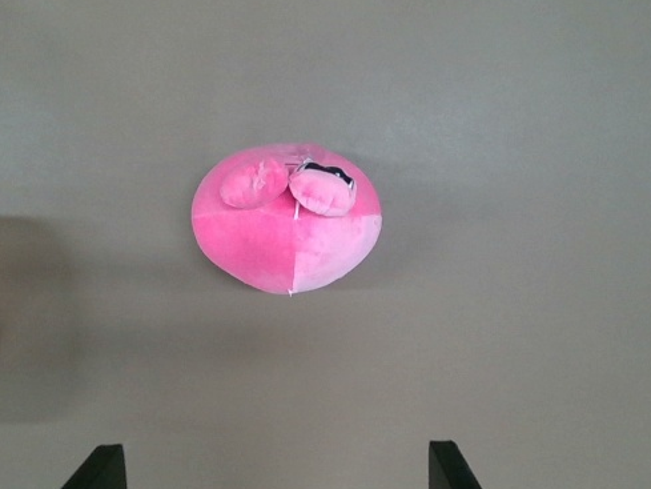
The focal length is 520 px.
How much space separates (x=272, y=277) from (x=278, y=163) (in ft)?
0.390

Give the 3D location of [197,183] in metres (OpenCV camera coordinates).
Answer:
(-0.147, -0.070, 0.591)

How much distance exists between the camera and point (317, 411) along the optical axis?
62.3 centimetres

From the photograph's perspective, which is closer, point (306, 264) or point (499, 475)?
point (306, 264)

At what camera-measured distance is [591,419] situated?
2.053 ft

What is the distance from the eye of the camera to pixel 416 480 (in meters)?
0.634

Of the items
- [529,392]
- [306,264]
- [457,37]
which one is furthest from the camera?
[529,392]

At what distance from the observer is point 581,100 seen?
1.915 ft

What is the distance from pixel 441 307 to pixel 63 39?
0.526 metres

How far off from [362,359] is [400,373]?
4.9 cm

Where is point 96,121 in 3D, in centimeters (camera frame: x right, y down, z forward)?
(-26.0, -13.9, 58.2)

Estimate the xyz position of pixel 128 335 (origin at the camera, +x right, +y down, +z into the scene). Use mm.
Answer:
(-238, 109, 610)

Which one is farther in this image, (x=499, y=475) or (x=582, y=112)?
(x=499, y=475)

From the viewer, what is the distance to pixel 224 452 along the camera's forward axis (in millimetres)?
628

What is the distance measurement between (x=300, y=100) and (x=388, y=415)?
1.266ft

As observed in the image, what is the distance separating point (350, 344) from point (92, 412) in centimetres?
33.1

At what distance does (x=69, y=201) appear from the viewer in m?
0.592

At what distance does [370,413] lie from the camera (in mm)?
624

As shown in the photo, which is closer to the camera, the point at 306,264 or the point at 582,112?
the point at 306,264

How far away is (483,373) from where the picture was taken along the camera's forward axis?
619mm

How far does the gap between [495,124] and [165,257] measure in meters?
0.407

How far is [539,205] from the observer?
1.958 feet

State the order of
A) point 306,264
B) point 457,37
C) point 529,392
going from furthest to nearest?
point 529,392
point 457,37
point 306,264
